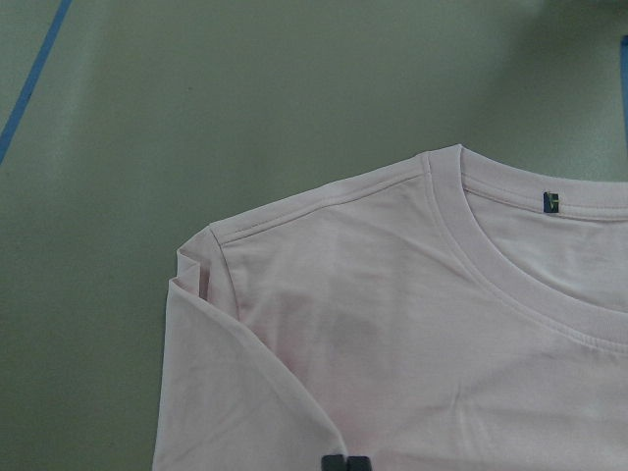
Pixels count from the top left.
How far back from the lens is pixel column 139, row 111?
Approximately 12.1 inches

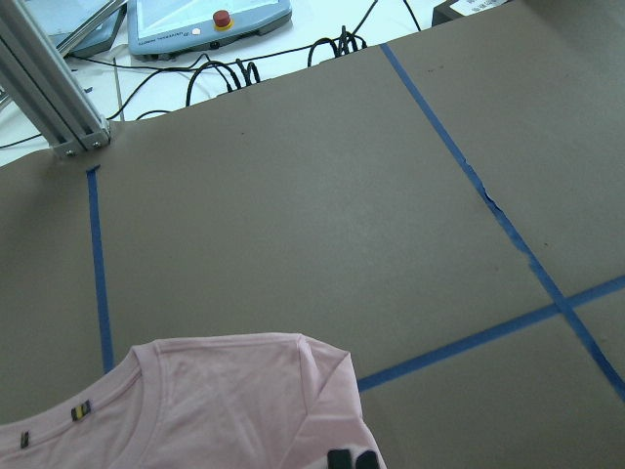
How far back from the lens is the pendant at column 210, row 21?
Approximately 31.8 inches

